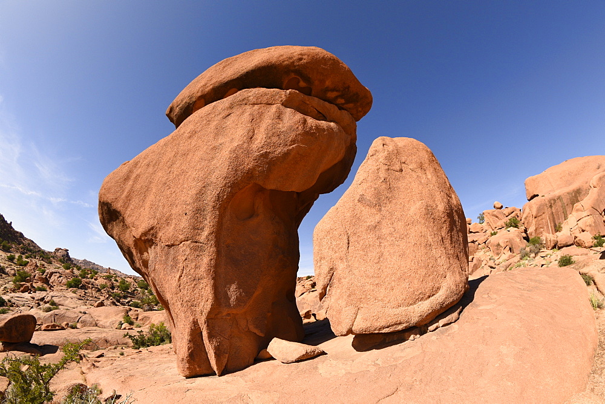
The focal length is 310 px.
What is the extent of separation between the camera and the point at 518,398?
2.73m

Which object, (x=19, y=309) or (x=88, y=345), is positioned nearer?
(x=88, y=345)

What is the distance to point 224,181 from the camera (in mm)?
5434

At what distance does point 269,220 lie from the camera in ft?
20.6

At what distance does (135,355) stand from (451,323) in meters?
8.21

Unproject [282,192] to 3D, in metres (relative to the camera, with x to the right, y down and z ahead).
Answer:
(-0.45, -0.22, 6.98)

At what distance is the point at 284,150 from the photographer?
5605 millimetres

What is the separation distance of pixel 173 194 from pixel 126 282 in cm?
2632

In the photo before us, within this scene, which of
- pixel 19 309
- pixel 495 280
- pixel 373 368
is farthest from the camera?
pixel 19 309

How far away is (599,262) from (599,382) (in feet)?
9.79

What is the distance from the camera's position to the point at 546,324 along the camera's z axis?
3.55m

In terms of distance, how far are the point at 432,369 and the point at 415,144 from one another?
12.5 feet

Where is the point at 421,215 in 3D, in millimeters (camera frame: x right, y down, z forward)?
(1846, 210, 4863)

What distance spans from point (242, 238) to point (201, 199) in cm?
102

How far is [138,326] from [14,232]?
39.3 meters

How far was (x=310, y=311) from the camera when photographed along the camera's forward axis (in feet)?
38.7

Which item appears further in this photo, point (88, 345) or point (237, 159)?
point (88, 345)

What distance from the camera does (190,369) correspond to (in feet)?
17.2

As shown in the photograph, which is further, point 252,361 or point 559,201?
point 559,201

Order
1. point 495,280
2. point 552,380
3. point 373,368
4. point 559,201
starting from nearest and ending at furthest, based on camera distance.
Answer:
point 552,380, point 373,368, point 495,280, point 559,201

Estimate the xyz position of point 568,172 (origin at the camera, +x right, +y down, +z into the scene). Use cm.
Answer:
(1718, -194, 2034)

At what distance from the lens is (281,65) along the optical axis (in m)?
6.63

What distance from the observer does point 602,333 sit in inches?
134
